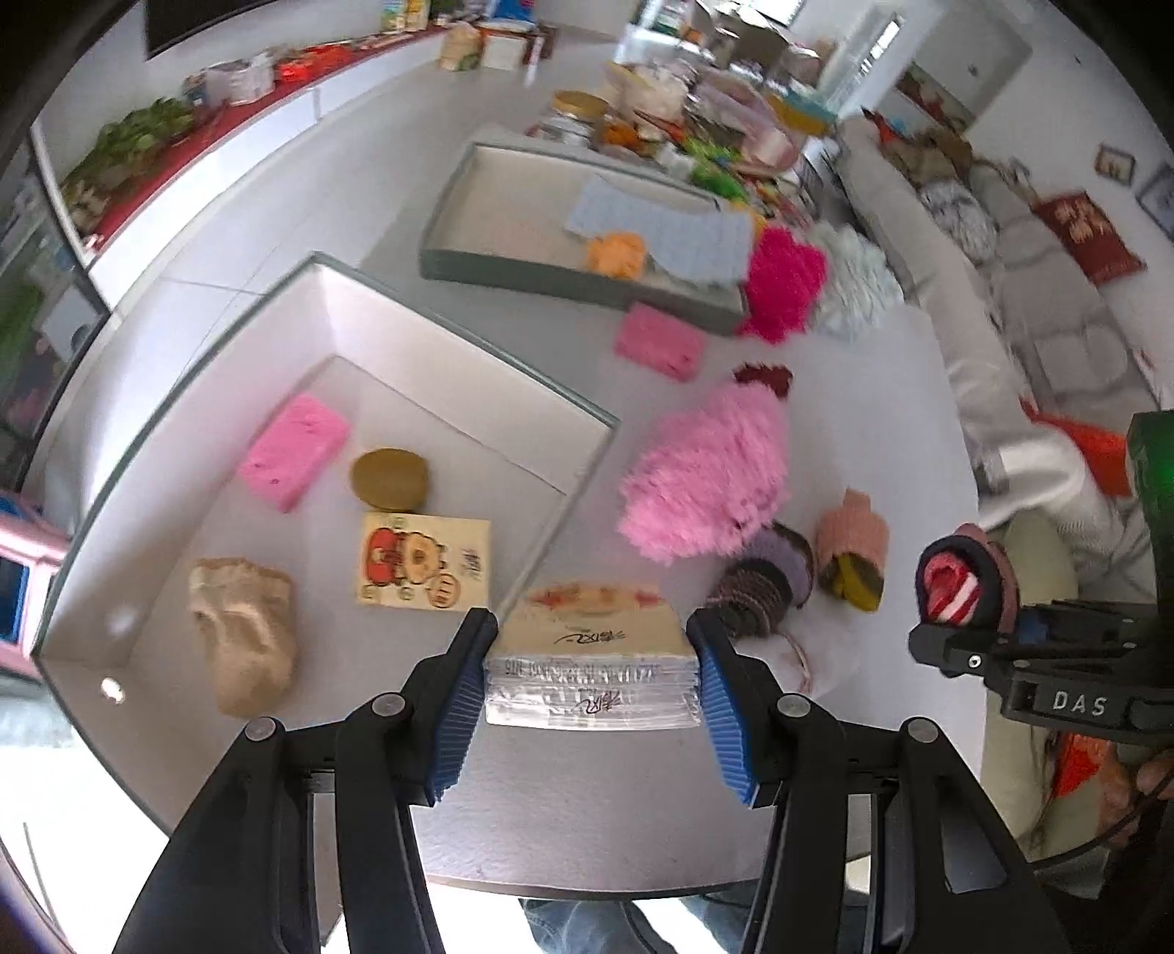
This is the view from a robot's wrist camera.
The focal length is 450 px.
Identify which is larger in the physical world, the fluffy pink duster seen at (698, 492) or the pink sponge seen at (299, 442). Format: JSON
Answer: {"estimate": "fluffy pink duster"}
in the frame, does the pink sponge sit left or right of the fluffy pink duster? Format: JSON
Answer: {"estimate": "left"}
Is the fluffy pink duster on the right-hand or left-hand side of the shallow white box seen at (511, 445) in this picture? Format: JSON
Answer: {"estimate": "right"}
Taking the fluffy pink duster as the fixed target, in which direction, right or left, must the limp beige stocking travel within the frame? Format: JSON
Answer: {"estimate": "right"}
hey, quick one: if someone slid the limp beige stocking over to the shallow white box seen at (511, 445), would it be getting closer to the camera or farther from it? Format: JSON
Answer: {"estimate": "farther"}
